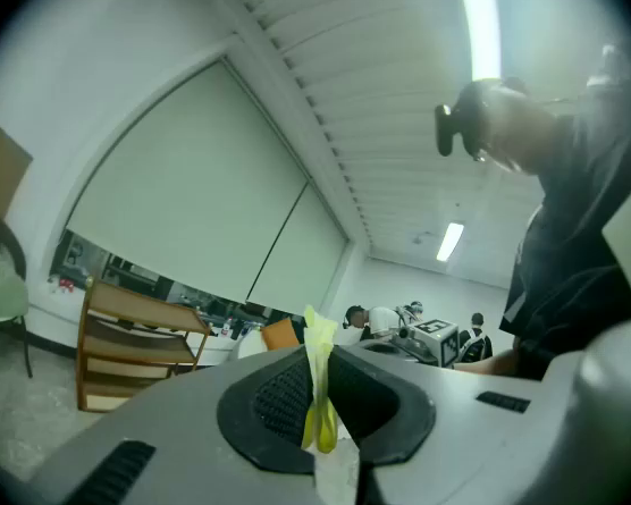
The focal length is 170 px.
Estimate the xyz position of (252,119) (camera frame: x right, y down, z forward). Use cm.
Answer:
(-63.2, -134.8, 144.8)

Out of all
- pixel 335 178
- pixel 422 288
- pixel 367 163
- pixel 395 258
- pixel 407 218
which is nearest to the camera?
pixel 367 163

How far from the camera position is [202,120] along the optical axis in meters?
1.083

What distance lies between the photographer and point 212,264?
1.436m

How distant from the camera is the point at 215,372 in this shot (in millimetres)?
62

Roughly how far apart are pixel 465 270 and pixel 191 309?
14.714ft

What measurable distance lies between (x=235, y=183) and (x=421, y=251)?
3.593 meters

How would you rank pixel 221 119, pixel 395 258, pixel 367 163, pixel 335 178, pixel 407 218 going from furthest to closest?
pixel 395 258 > pixel 407 218 > pixel 335 178 > pixel 367 163 > pixel 221 119

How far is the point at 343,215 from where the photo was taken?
2922 mm

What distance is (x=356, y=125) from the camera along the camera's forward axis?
1687 millimetres

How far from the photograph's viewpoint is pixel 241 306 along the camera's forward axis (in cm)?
226.6

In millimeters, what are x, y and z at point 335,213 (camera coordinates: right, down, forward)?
(349, -684, 2979)

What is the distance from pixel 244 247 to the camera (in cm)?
169.7

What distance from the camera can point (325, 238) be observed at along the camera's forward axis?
294.9cm

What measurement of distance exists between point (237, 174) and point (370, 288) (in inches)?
138.35

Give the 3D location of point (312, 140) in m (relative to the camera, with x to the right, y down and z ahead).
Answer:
(-0.036, -1.340, 1.852)

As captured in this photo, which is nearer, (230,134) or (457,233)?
(230,134)

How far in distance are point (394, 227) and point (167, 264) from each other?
3.375m

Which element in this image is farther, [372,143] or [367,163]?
[367,163]

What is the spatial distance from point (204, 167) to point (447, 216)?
3052 mm

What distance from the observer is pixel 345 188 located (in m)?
2.656

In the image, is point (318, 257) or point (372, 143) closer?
point (372, 143)

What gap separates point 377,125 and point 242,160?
4.779 feet
